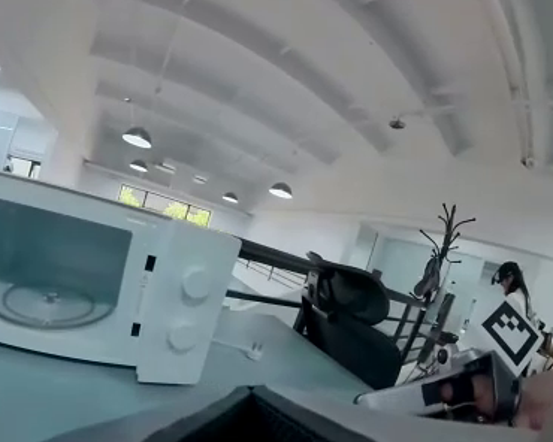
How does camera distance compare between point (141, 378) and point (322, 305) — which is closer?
point (141, 378)

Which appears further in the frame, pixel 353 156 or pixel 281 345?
pixel 353 156

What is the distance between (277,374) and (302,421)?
44.5 cm

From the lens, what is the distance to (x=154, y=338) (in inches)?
9.46

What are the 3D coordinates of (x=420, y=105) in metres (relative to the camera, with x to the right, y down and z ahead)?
(2.110, -1.778, 3.087)

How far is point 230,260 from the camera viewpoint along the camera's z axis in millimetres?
293

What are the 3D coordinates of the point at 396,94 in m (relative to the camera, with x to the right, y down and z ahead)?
(1.747, -1.891, 3.115)

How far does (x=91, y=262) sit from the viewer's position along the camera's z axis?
41.3cm

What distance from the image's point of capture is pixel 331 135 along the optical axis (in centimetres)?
447.0

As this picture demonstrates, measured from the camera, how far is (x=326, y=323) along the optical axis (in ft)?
2.183

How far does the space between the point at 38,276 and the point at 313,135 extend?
4794mm

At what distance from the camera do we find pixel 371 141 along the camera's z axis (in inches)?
167.78

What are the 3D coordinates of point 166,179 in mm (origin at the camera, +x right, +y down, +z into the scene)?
(-2848, -1188, 5661)

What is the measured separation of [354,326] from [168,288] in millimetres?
500

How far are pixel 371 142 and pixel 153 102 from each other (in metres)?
4.202

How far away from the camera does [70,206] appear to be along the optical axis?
21.5 cm

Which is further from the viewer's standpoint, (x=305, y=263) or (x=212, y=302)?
(x=305, y=263)

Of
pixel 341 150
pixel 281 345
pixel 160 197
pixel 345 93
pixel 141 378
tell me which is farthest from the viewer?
pixel 160 197

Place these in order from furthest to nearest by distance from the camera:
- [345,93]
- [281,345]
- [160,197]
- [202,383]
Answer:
[160,197] > [345,93] > [281,345] > [202,383]

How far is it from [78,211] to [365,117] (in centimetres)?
434.2

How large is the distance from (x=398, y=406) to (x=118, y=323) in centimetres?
34.2

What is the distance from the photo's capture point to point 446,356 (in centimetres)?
18.7

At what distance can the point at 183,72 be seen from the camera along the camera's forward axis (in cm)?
341.3
